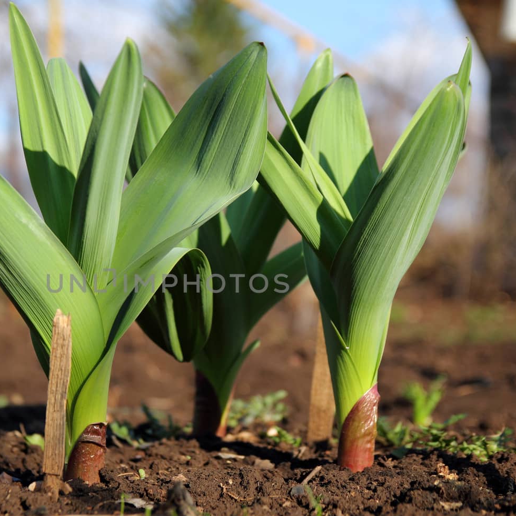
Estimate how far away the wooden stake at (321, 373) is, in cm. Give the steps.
Edges: (319, 317), (310, 443)
Real size: about 9.0 cm
Size in pixels = sqrt((319 - 310)^2 + (443 - 317)^2) = 126 px
Focal length: about 1930 px
Depth = focal length * real size / size in pixels = 1930 * 9.0 / 126 = 137.9 cm
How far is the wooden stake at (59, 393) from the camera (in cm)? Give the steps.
Edges: (64, 313), (51, 496)
Real size: about 11.6 cm
Size in pixels = sqrt((64 - 51)^2 + (496 - 313)^2) = 183 px
Depth = focal length * real size / size in pixels = 1930 * 11.6 / 183 = 122.3 cm
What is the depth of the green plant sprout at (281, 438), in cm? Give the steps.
Edges: (266, 430), (299, 446)
Real size: about 2.6 cm
Size in pixels = sqrt((299 - 266)^2 + (446 - 430)^2) = 37 px
Depth = focal length * real size / size in pixels = 1930 * 2.6 / 37 = 135.6 cm
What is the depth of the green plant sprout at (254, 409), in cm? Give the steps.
Edges: (228, 415), (288, 407)
Real size: about 4.7 cm
Size in pixels = sqrt((288 - 228)^2 + (415 - 407)^2) = 61 px
Depth = focal length * real size / size in pixels = 1930 * 4.7 / 61 = 148.7 cm
